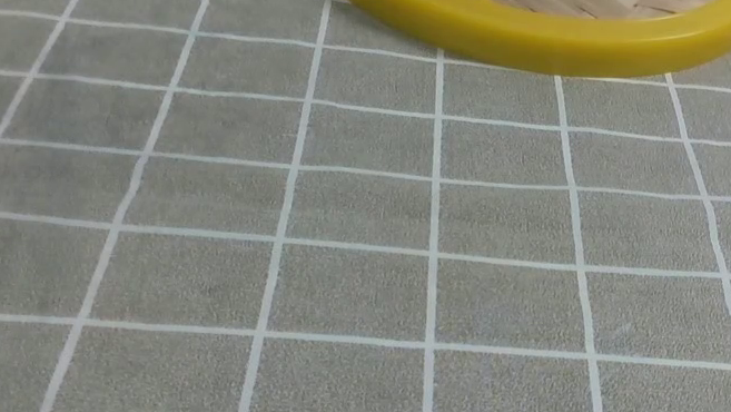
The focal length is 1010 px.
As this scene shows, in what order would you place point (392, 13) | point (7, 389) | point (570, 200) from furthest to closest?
point (392, 13) → point (570, 200) → point (7, 389)

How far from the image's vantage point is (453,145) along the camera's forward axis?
317mm

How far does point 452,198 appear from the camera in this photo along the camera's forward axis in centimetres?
29.8

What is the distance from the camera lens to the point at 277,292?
26.6 centimetres

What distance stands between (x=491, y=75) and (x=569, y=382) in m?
0.137

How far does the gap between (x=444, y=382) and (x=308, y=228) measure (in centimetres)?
6.5

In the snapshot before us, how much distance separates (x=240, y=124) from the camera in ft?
1.052

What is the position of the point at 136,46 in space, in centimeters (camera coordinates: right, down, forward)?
(-7.5, -5.2, 35.1)

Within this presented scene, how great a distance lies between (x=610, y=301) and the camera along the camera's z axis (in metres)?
0.267

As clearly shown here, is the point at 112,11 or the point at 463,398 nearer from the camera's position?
the point at 463,398

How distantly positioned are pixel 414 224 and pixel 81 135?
103mm

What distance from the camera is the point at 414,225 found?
0.946 ft

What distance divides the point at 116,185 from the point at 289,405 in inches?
3.70

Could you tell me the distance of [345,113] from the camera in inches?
12.92

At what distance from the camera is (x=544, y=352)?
0.252 m

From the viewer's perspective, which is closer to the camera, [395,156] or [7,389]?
[7,389]

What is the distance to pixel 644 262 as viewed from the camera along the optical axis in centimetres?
27.9

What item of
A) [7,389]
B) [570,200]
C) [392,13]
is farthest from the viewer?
[392,13]

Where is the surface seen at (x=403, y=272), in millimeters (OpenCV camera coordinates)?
(10, 18, 273)

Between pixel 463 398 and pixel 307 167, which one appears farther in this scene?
pixel 307 167

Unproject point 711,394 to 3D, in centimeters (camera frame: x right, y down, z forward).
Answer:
(8.6, 4.7, 24.3)

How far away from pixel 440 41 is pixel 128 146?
114mm

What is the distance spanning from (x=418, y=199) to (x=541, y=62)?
3.31 inches
